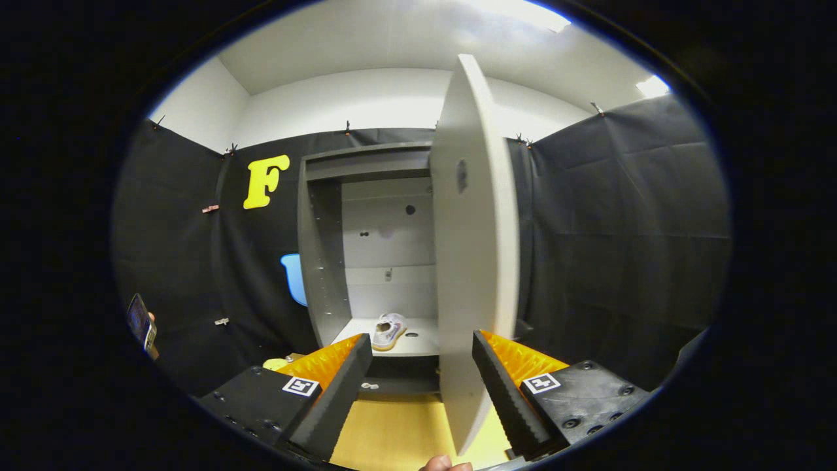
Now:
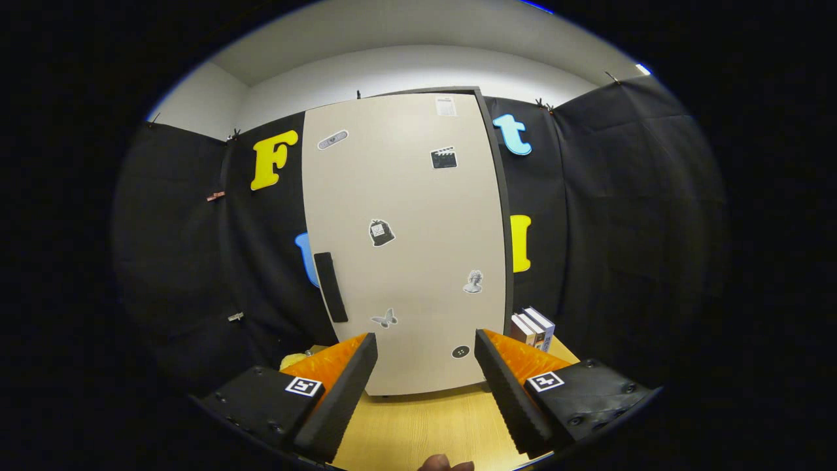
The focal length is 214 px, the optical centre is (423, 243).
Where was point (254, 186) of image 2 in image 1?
[246, 205]
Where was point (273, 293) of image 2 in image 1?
[257, 303]
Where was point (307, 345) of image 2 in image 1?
[285, 352]
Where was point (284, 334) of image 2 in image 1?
[265, 341]
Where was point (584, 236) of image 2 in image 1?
[546, 269]
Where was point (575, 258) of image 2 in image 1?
[537, 289]
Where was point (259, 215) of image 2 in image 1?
[249, 232]
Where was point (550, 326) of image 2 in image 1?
hidden
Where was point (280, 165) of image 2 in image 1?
[271, 188]
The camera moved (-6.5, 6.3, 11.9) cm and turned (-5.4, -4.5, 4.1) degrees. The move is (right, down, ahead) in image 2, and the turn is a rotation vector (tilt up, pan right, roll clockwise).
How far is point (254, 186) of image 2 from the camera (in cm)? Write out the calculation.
Match in image 1: (246, 205)
Lens distortion: too large to triangulate
Estimated depth ≈ 72.4 cm
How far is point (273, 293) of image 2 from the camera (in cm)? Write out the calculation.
Match in image 1: (257, 303)
Lens distortion: too large to triangulate
Estimated depth ≈ 76.3 cm
